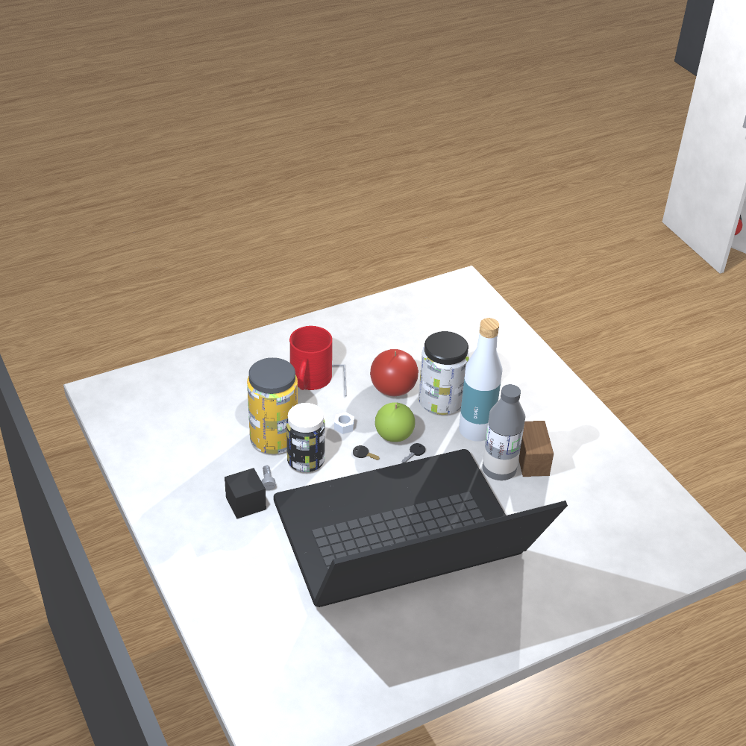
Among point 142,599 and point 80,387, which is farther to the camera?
point 142,599

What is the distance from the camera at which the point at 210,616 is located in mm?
1692

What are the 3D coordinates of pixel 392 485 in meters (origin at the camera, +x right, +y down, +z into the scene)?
(0.031, 0.180, 1.881)

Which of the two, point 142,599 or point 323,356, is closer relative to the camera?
point 323,356

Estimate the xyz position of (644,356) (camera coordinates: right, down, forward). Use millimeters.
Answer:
(726, -45, 3131)

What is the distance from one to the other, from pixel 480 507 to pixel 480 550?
16.3 cm

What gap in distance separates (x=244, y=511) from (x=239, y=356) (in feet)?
1.268

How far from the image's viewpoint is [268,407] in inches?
73.37

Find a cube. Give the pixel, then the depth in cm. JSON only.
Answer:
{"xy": [245, 493], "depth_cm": 180.7}

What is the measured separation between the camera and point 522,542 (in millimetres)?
1734

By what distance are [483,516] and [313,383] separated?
406 millimetres

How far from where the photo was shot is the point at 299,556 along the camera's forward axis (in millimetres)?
1765

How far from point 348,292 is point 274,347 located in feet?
3.836

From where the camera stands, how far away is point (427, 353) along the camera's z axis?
1956 mm

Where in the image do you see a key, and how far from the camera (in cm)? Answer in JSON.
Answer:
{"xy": [363, 453], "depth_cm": 194.5}

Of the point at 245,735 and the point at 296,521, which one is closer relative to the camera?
the point at 245,735

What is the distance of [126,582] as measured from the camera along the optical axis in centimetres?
251.0

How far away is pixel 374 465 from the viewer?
1928mm

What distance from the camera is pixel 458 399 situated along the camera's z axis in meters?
2.006
